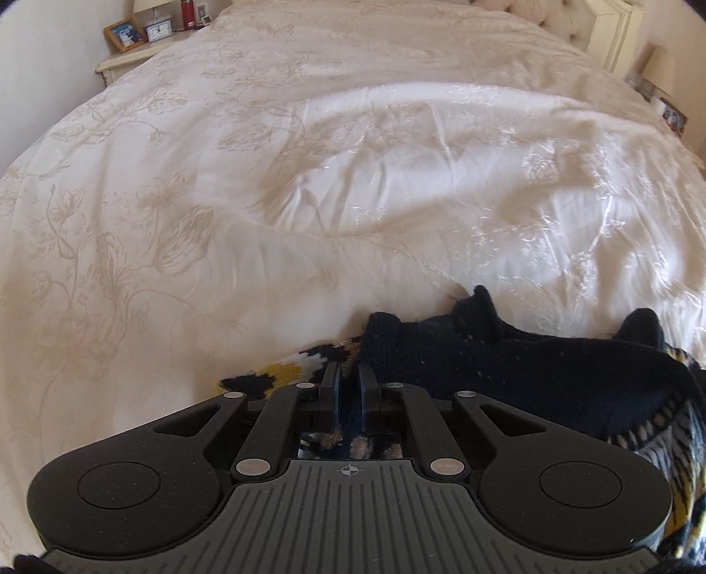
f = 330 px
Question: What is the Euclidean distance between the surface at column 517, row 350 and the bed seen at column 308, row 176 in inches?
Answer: 7.4 in

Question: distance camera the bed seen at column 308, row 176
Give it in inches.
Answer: 9.2 in

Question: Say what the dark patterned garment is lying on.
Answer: The dark patterned garment is lying on the cream bedspread.

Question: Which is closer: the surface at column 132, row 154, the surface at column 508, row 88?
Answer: the surface at column 132, row 154

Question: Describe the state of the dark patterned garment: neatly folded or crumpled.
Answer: crumpled

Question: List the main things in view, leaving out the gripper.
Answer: A bed with a cream floral bedspread, a dark patterned garment, a tufted headboard, bedside lamps, picture frames and a small red object.

